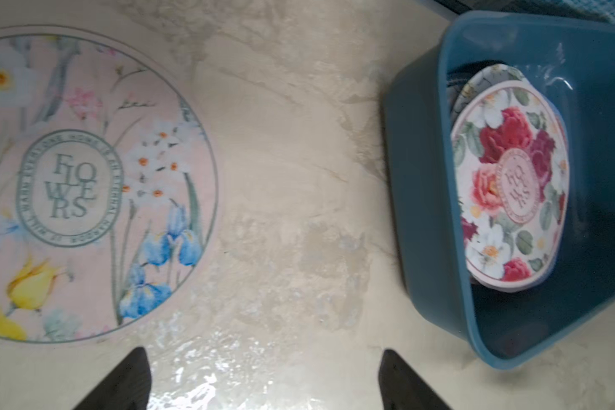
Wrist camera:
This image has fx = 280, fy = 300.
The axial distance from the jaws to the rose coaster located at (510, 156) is 18.9 centimeters.
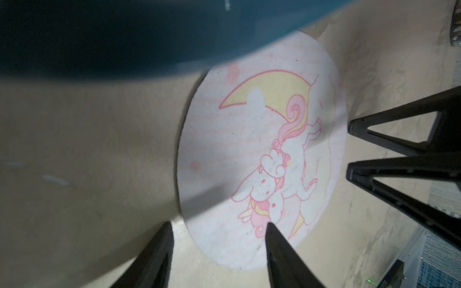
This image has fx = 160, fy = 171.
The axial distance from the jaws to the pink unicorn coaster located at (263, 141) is 4.2 centimeters.
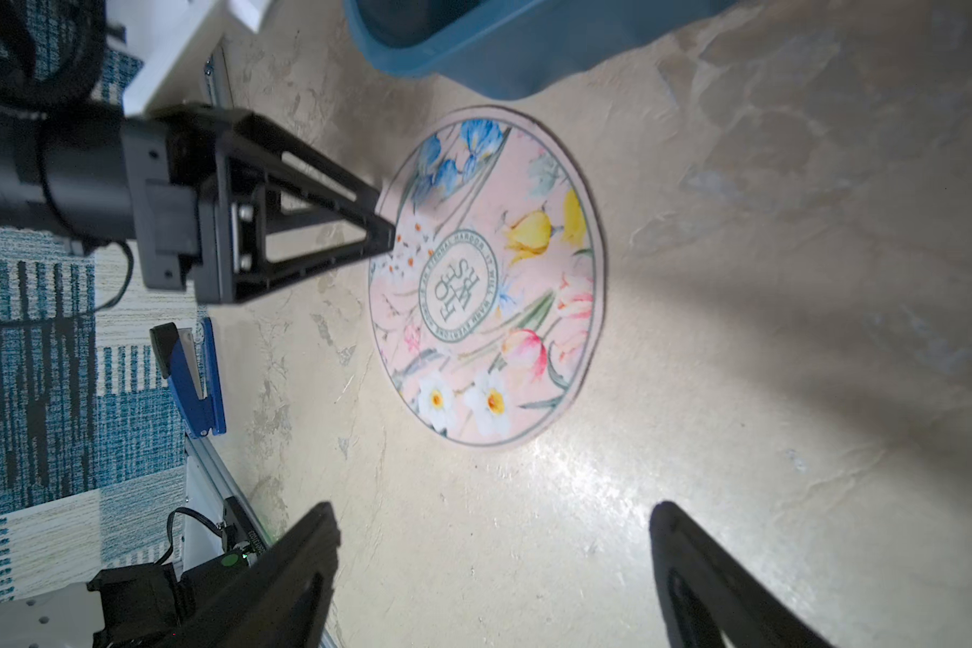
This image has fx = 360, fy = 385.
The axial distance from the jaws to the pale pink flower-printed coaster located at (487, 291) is 12.6 centimeters.
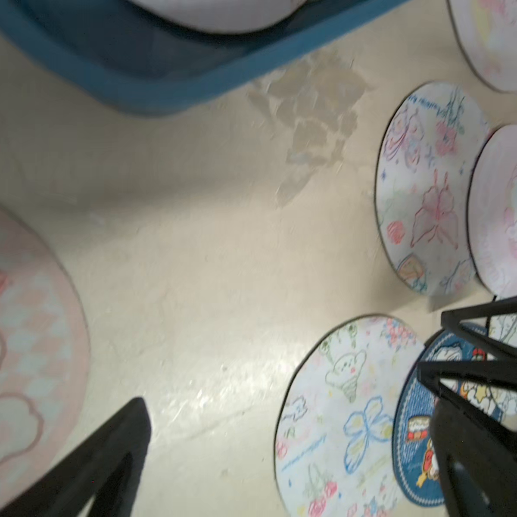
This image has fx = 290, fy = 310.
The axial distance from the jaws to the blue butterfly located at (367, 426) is 9.7 centimeters.
